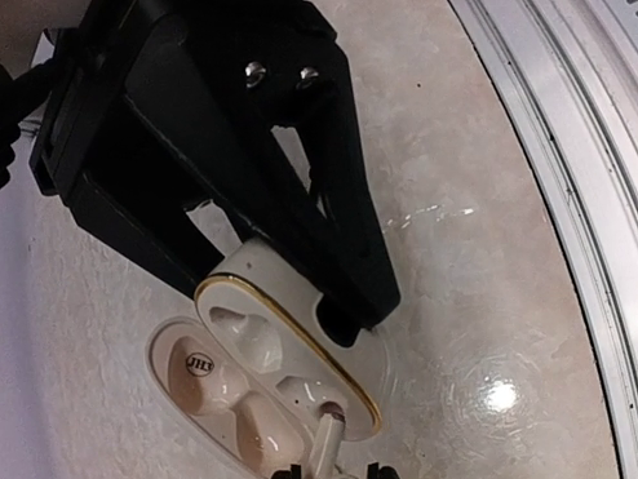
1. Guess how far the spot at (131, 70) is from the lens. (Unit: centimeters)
The depth is 8.5cm.
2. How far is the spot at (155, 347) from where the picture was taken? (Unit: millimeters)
98mm or so.
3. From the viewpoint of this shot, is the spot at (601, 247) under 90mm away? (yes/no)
No.
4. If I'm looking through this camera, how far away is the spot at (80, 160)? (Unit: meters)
It's about 0.105m away.
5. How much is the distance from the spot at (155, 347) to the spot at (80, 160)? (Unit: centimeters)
Close to 5.2cm.
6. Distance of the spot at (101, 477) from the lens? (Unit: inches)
Approximately 18.7in.
